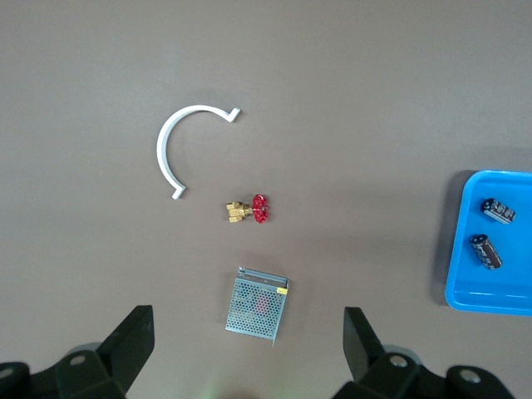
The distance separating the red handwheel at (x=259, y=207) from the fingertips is 40.5 centimetres.
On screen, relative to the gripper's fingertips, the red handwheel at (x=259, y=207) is higher.
